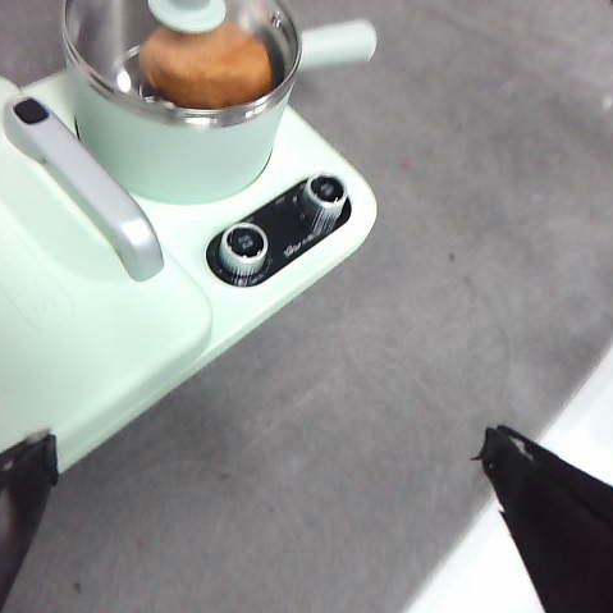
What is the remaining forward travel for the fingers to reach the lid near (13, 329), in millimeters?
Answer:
206mm
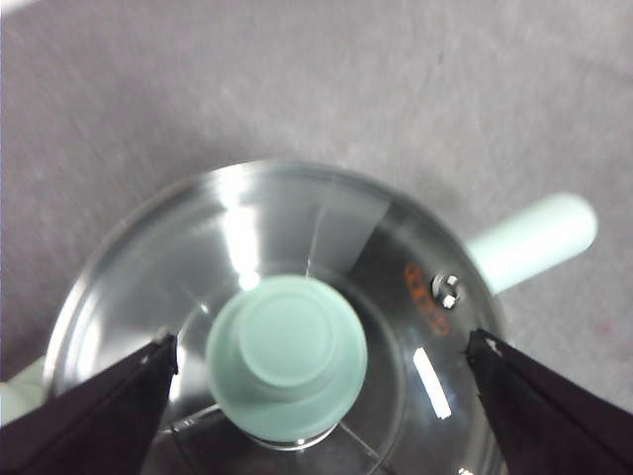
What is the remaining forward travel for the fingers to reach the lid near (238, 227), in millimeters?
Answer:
67mm
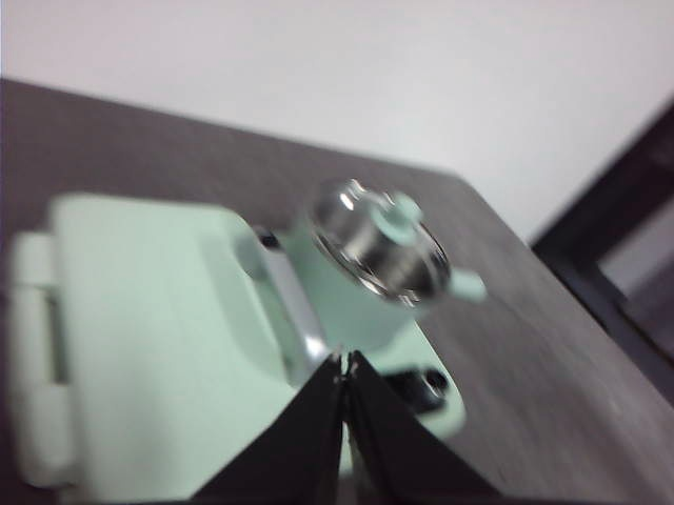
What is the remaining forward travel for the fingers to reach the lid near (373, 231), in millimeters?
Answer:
312mm
